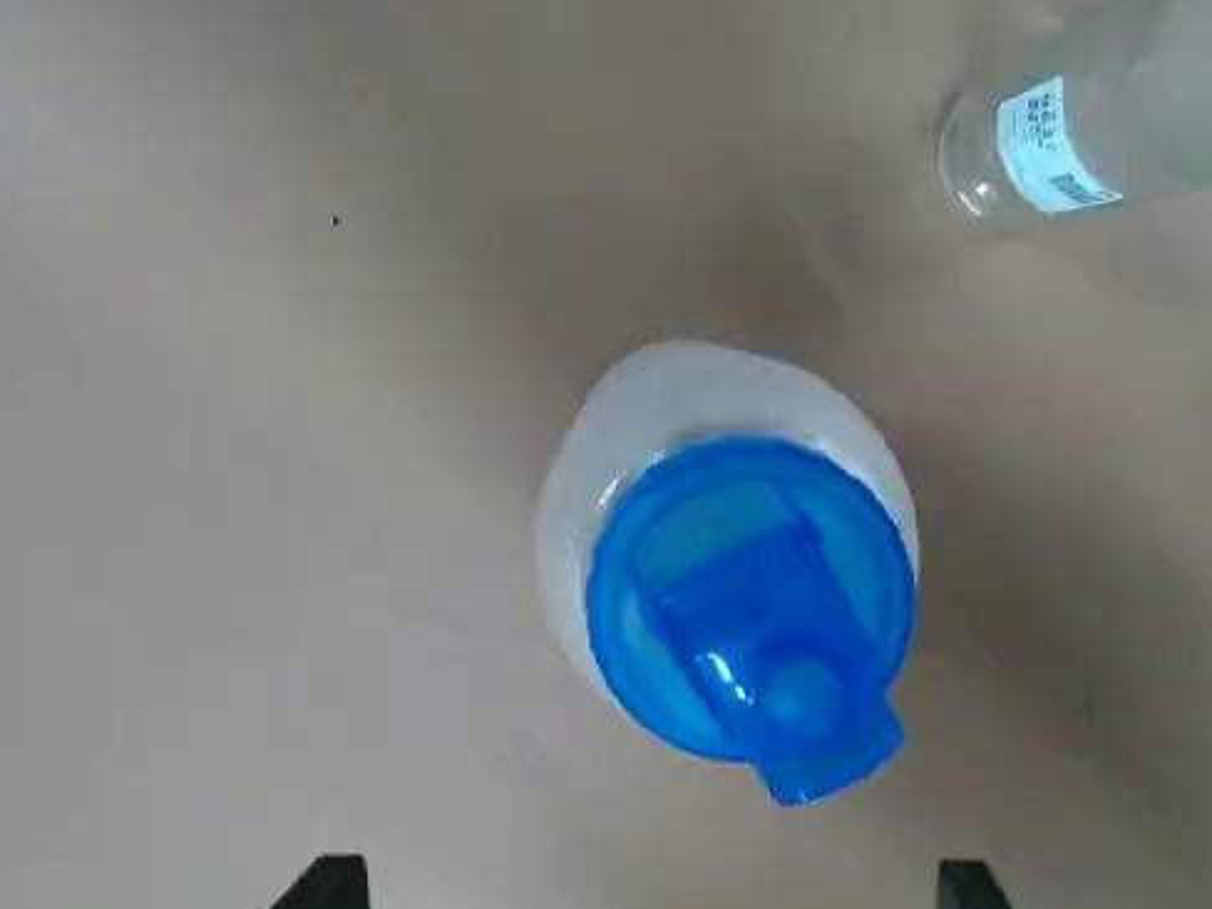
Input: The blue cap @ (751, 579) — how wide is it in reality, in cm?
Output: Approx. 5.9 cm
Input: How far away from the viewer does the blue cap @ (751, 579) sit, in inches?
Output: Approx. 6.7 in
